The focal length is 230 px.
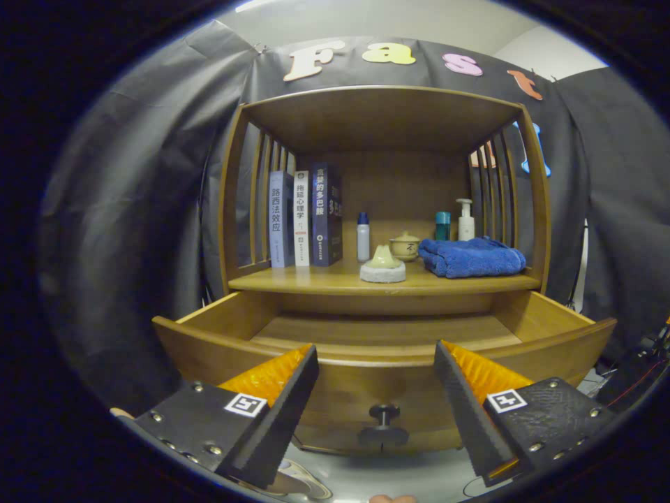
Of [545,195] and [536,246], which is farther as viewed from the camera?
[536,246]

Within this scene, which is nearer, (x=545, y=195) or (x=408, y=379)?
(x=408, y=379)

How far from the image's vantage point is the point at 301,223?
554 mm

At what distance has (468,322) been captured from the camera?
1.296 ft

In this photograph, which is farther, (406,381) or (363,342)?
(363,342)

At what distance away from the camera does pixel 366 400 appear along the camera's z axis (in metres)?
0.150

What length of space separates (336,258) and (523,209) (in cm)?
73.2

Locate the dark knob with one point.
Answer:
[384, 421]

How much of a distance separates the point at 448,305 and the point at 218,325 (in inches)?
18.09

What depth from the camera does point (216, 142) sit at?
69.9cm

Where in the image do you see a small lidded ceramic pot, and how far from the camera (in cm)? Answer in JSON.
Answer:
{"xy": [405, 246], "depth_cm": 55.8}

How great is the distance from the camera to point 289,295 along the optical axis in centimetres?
52.0

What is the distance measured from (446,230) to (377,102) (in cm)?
41.6

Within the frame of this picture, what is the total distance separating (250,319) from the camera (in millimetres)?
404

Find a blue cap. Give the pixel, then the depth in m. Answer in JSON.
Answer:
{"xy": [363, 219], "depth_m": 0.600}

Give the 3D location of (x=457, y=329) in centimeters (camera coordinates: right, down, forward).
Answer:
(23.3, 17.5, 37.4)

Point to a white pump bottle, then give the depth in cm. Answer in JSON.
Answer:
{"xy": [465, 220], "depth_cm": 55.0}

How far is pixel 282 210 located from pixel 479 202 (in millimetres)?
552

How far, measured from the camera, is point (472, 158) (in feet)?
1.902

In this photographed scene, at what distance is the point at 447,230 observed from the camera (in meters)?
0.563

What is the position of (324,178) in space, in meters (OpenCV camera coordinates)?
(-0.030, -0.204, 0.534)
